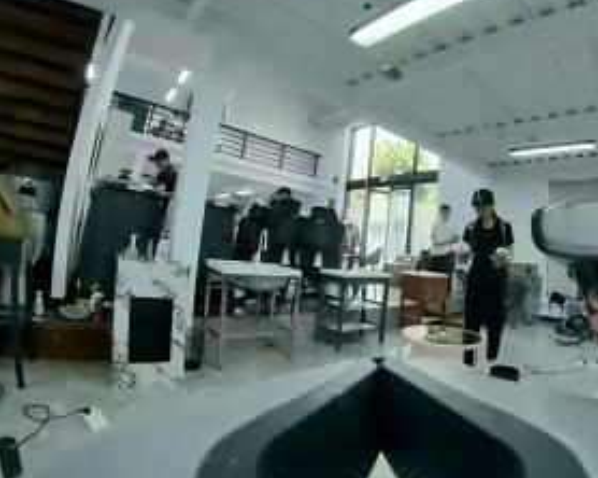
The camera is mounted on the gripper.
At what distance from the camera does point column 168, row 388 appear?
80.7 in
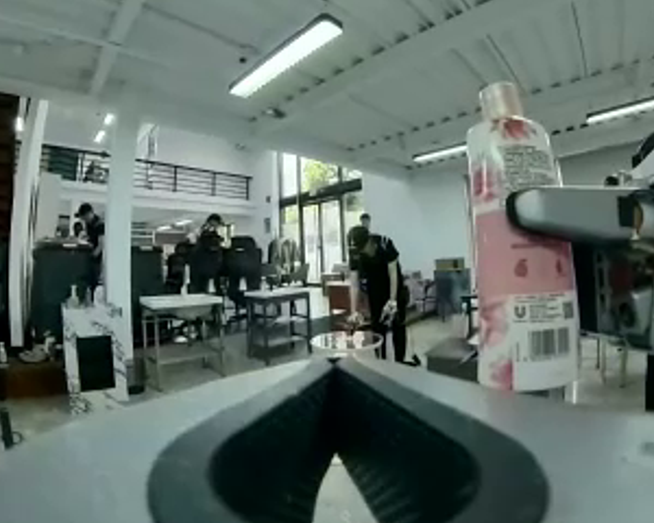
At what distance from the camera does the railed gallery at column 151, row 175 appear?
218.9 in
